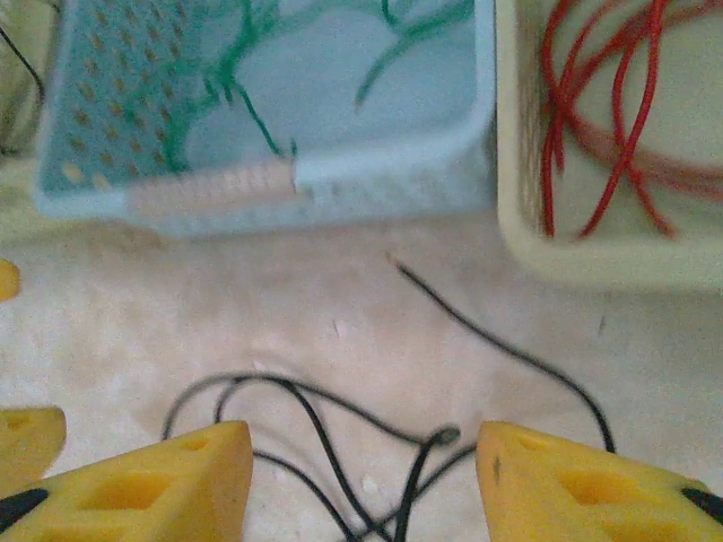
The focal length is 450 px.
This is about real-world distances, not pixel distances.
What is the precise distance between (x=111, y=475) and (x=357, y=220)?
171 mm

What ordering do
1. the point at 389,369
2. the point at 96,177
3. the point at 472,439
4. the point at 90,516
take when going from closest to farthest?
the point at 90,516, the point at 472,439, the point at 389,369, the point at 96,177

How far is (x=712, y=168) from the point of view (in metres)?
0.169

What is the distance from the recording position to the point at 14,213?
0.270 metres

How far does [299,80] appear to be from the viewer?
0.261 m

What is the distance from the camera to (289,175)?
0.484 feet

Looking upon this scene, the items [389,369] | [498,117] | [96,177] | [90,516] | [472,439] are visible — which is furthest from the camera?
[96,177]

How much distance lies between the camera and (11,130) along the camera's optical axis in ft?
1.240

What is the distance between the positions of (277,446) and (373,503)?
0.183 feet

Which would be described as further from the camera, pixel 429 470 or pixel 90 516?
pixel 429 470

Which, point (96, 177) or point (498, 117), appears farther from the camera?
point (96, 177)

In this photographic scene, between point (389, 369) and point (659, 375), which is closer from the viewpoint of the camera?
point (659, 375)

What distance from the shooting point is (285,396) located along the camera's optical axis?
22.5 centimetres

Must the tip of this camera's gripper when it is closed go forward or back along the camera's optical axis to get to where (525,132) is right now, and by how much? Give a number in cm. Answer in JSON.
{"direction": "forward", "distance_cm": 4.4}

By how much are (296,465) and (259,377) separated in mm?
48

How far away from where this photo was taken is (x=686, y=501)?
6.1cm

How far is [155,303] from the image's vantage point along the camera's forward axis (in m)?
0.275

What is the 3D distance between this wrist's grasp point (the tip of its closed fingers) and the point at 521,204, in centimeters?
7.3

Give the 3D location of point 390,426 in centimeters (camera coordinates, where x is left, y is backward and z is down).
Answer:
(-1.3, -20.1, 6.8)

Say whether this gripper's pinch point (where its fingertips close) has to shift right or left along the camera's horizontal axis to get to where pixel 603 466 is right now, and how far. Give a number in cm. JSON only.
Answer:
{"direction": "right", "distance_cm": 3.8}

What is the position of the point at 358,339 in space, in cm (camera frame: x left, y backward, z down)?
(0.1, -21.6, 3.1)

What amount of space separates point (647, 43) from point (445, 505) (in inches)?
8.39

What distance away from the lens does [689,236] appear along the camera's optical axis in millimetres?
167

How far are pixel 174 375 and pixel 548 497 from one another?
239 millimetres

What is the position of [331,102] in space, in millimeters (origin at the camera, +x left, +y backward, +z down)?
(17, -249, -97)

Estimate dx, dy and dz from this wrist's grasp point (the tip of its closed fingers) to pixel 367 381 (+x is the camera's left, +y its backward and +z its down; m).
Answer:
(-0.002, -0.116, 0.014)

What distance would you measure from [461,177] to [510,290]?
2.34 inches
